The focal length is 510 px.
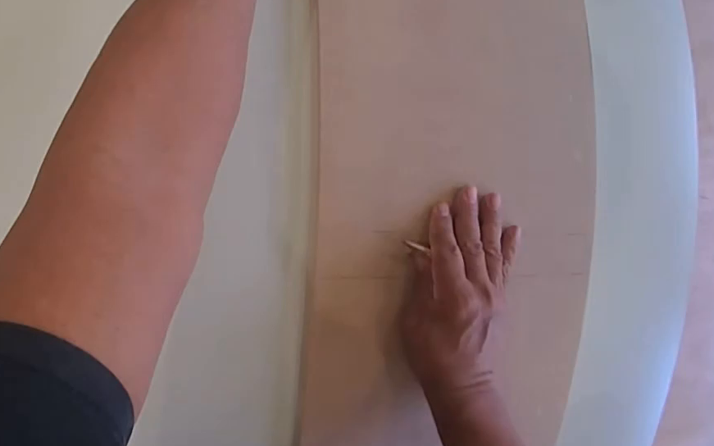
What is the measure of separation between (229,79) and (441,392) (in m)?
0.291

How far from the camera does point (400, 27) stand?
1.357ft

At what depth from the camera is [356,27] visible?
40.5cm

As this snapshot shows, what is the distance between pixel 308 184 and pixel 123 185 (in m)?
0.227

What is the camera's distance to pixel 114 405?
165 millimetres

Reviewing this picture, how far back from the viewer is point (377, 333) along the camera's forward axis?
0.429 meters

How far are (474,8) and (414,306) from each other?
0.879 feet

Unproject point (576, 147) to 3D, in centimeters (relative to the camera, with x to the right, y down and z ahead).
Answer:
(22.2, -6.9, 46.2)

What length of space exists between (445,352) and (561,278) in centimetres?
15.8

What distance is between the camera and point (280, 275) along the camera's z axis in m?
0.418

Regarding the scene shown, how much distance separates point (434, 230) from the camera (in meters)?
0.421

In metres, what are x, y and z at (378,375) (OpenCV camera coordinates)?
(0.024, 0.133, 0.436)

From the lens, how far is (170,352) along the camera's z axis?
40.0 centimetres

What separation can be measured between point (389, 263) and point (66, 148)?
0.934 feet

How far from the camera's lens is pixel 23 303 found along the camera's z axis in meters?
0.152

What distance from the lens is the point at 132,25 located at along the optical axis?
0.755ft

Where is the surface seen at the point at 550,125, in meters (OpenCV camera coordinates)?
(0.191, -0.087, 0.453)
